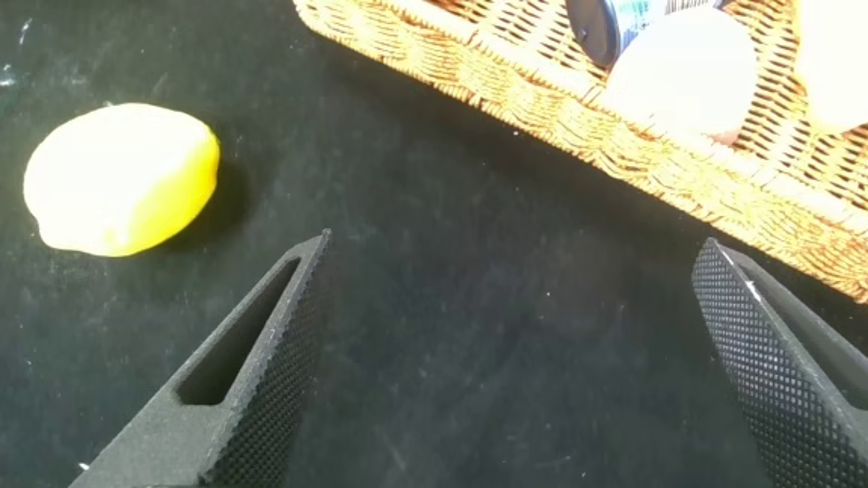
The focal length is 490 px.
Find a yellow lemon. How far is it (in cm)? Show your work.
Position in the image: (121, 179)
Endpoints: (121, 105), (121, 256)
Span in the image = 256 − 105 = 151 px
Actual span ≈ 7.5 cm
Depth = focal length × actual span ÷ span in the image = 490 × 7.5 ÷ 151 = 24.3 cm
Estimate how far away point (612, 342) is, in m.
0.252
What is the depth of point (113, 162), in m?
0.227
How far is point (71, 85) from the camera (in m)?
0.285
